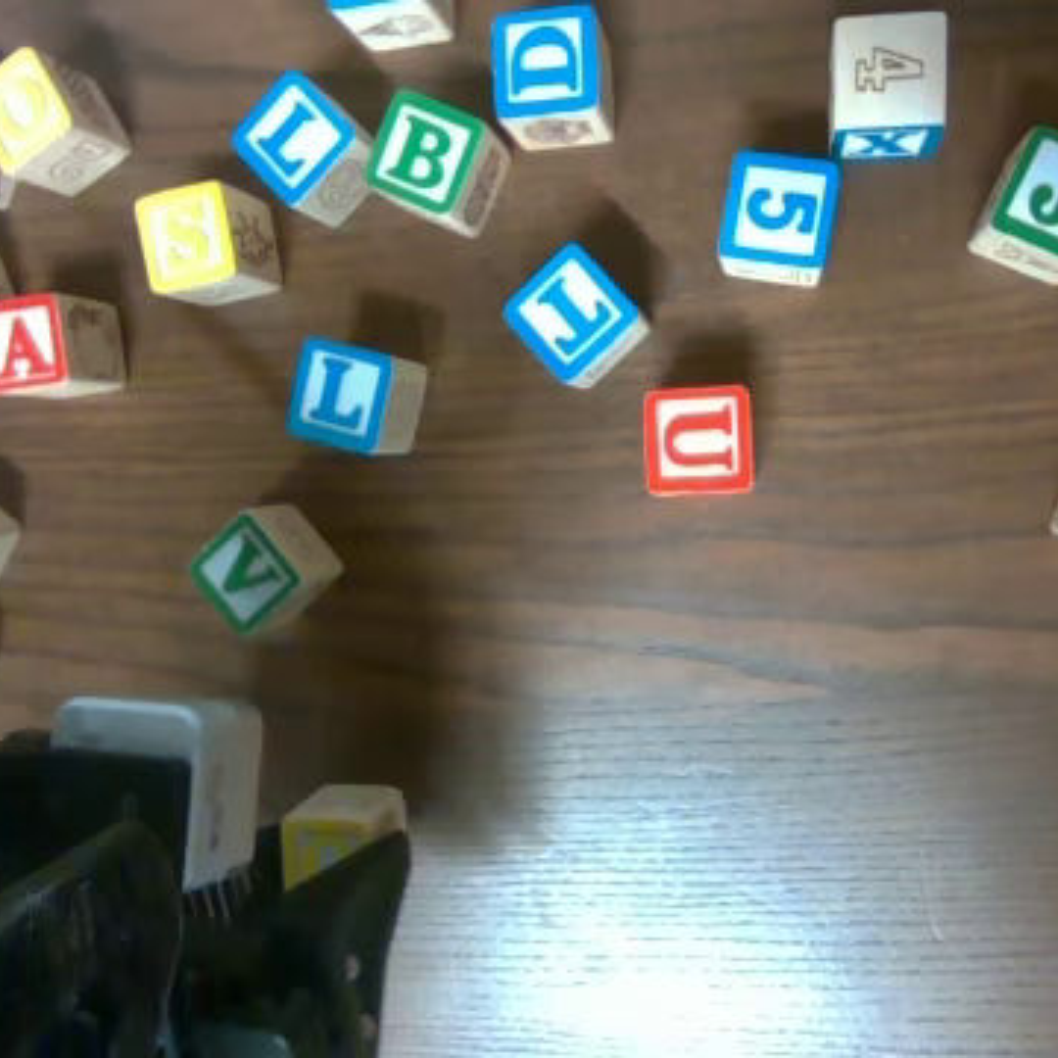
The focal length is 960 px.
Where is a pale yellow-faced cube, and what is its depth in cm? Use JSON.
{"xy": [210, 248], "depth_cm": 29.4}
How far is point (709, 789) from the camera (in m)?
0.312
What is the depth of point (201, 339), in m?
0.328
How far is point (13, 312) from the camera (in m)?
0.304
